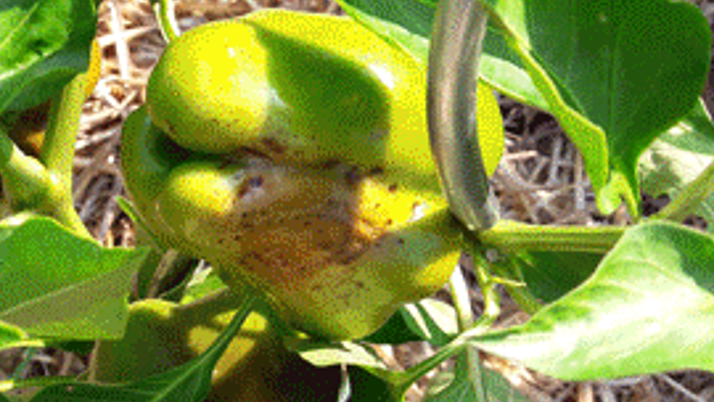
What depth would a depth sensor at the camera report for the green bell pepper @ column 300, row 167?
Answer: 0.487 m
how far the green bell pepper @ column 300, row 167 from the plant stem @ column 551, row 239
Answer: 0.061 m
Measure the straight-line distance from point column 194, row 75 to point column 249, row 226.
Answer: 0.035 m
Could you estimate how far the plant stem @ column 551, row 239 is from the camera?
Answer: 0.452 m
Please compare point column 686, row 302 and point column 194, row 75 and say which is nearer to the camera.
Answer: point column 686, row 302
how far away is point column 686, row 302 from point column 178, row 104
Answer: 0.128 m
